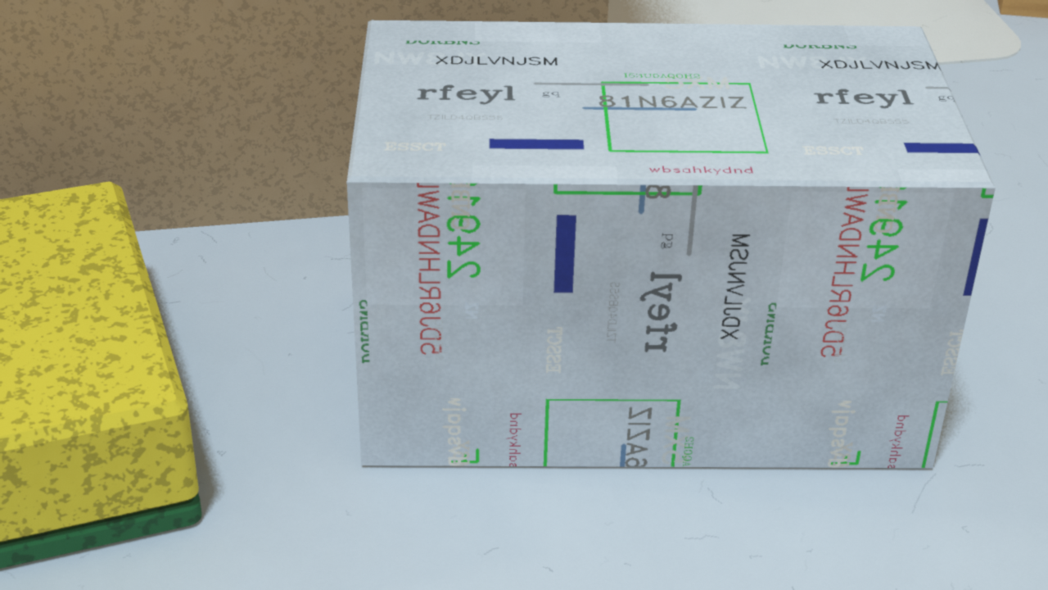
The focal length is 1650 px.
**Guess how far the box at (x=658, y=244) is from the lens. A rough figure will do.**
313 millimeters

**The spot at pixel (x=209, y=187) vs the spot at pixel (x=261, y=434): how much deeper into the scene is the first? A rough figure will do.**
58 millimeters

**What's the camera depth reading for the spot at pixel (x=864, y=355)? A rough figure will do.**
330 millimeters

